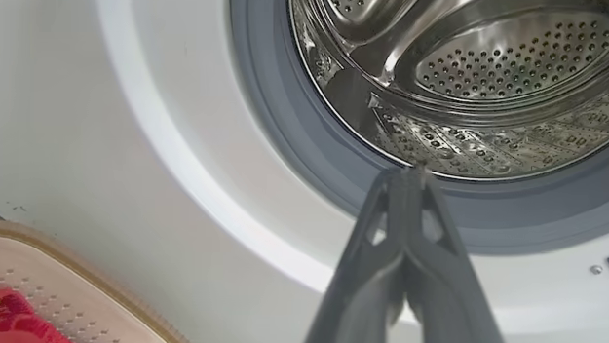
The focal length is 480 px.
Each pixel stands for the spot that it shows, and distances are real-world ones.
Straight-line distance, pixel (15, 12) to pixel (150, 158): 132 mm.
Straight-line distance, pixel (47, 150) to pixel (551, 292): 442 mm.
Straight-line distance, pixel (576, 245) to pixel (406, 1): 445 mm.
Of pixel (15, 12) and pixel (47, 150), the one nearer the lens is pixel (15, 12).
